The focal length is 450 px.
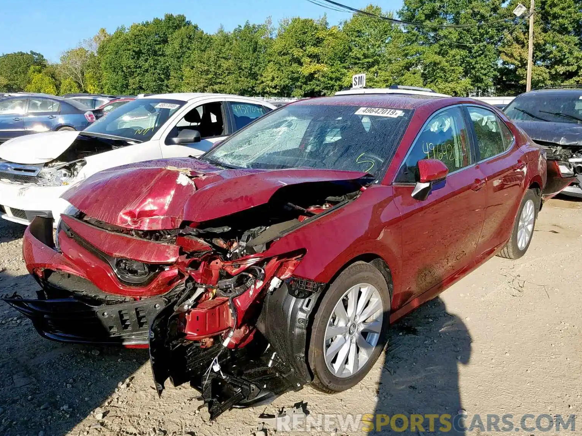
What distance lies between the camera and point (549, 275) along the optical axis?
4.58 meters

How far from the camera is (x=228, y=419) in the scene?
2.54 m

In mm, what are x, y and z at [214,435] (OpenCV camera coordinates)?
(-410, 1174, 2414)

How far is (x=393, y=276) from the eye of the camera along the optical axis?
2.95 m

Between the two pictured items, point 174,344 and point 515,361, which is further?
point 515,361

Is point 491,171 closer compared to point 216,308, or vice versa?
point 216,308

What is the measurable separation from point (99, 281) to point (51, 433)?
0.84 meters

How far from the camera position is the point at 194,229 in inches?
99.0

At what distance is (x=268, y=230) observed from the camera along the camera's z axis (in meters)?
2.52

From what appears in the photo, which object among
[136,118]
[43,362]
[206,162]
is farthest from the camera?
[136,118]

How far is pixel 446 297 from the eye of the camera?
13.3 feet

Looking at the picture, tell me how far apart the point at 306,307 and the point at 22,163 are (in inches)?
177

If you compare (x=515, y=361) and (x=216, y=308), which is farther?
(x=515, y=361)

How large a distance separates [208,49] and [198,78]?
4.96 metres

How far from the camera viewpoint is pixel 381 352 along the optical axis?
3.17 m

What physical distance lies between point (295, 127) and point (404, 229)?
4.27 feet

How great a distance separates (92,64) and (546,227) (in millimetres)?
75089

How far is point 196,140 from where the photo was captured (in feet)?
18.5

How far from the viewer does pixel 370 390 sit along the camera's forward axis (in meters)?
2.81

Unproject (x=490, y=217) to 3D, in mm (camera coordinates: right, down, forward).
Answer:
(1710, -1, 3885)

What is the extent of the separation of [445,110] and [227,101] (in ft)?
12.7

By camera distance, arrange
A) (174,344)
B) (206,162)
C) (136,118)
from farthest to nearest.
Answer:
(136,118), (206,162), (174,344)

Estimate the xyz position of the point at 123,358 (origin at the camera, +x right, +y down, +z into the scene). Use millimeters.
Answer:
(-1156, 970, 3085)
